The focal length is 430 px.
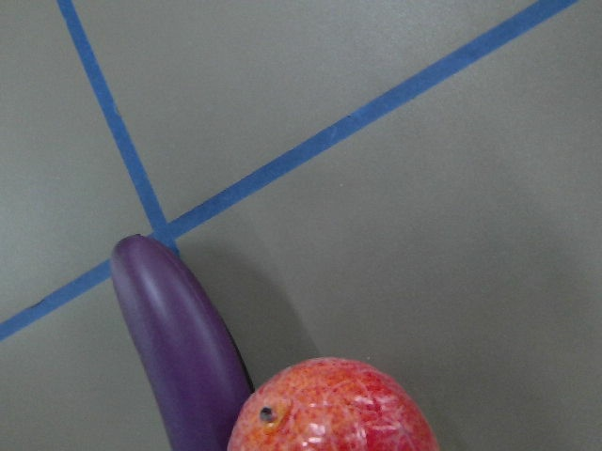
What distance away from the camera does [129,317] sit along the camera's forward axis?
0.209 m

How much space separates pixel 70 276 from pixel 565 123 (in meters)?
0.275

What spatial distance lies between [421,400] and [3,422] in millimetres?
248

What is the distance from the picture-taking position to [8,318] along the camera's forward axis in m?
0.269

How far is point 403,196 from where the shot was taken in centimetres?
20.9

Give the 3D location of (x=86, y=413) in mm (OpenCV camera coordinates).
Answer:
(-122, 108, 245)

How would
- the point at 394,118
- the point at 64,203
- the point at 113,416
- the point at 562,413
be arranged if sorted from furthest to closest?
the point at 64,203 > the point at 113,416 > the point at 394,118 > the point at 562,413

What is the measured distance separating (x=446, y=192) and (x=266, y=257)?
0.094 metres

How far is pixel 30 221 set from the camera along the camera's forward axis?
10.76 inches

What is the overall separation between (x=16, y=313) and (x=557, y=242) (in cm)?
30.2

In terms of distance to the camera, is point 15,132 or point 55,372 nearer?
point 55,372

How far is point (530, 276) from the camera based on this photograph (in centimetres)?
18.9

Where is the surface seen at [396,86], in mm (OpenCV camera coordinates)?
(47, -68, 216)

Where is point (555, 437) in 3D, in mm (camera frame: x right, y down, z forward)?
(106, 89, 179)

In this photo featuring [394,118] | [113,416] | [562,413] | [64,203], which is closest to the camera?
[562,413]

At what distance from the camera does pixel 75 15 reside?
284mm

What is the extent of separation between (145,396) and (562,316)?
8.24 inches

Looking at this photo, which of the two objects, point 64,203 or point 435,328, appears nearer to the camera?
point 435,328

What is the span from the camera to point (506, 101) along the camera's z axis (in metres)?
0.200

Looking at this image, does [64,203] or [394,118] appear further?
[64,203]

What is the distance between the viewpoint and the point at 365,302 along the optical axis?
0.683 feet

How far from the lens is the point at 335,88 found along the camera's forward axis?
226 mm
